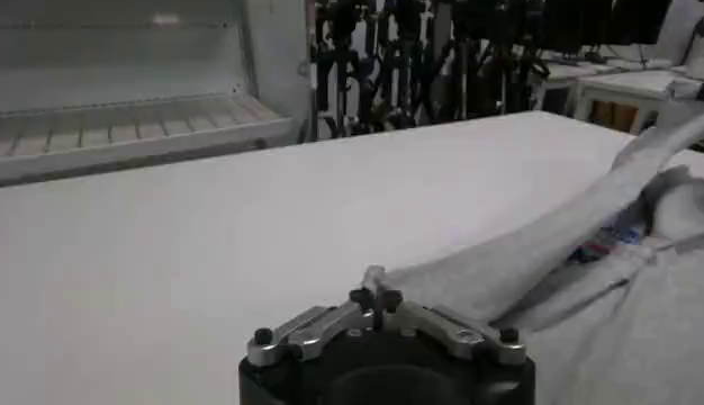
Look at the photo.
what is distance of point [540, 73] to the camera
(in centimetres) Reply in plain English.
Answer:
Along the camera's viewing axis, point [540, 73] is 143.8 centimetres out.
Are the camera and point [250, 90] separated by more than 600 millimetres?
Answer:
Yes.
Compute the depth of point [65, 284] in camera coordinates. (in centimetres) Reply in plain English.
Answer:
Point [65, 284] sits 32.1 centimetres from the camera.
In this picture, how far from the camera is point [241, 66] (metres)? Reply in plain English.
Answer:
Point [241, 66] has a depth from the camera of 1.227 metres.
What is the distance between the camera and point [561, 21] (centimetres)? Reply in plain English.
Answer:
The camera sees point [561, 21] at a depth of 159.9 centimetres.
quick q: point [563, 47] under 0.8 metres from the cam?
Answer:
No.
